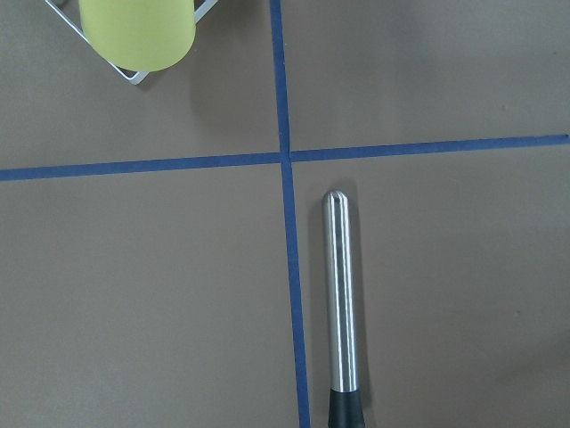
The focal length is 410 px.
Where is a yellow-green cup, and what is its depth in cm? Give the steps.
Location: (139, 35)
Opposite edges: (85, 35), (194, 35)
Span in pixels = 194 - 85 = 109 px
Real span ≈ 7.1 cm
Distance = focal length · real span / span in pixels = 410 · 7.1 / 109 = 26.7 cm
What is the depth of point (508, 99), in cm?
38.5
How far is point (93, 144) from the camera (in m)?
0.366
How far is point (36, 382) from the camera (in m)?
0.366
